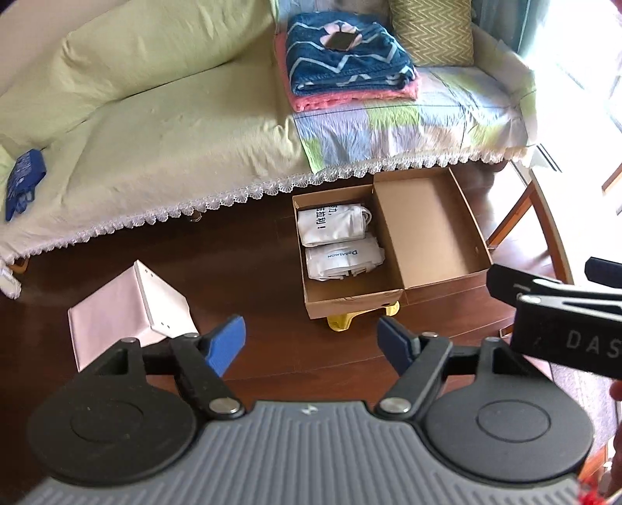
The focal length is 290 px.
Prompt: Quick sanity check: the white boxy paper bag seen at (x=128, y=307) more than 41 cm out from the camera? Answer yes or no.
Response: yes

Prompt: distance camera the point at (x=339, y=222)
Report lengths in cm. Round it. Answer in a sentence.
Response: In camera coordinates, the point at (x=339, y=222) has a depth of 80 cm.

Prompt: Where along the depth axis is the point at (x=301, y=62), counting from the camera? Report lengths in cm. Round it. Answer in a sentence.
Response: Measured from the camera, the point at (x=301, y=62) is 69 cm away.

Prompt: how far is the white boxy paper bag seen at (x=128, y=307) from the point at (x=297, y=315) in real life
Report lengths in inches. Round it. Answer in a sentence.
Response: The direct distance between the point at (x=297, y=315) and the white boxy paper bag seen at (x=128, y=307) works out to 21 in.

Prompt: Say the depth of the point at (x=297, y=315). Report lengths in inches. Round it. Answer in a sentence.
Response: In this image, the depth of the point at (x=297, y=315) is roughly 38 in.

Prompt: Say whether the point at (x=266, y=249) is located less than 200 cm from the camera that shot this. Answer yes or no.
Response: yes

